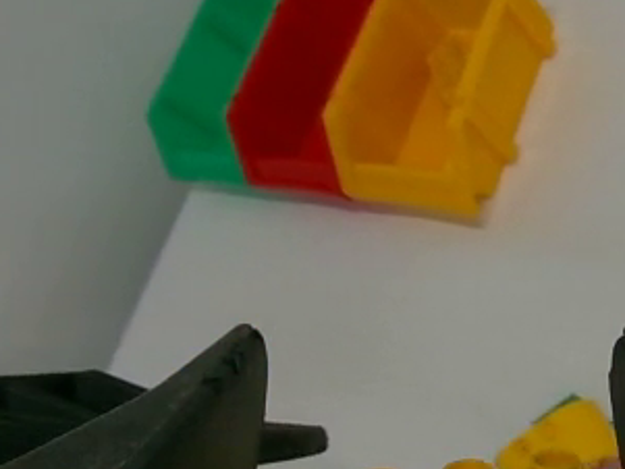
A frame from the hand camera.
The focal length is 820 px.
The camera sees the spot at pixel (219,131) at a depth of 0.785m.
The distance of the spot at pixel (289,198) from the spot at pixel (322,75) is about 0.113m.
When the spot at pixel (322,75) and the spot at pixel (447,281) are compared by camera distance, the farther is the spot at pixel (322,75).
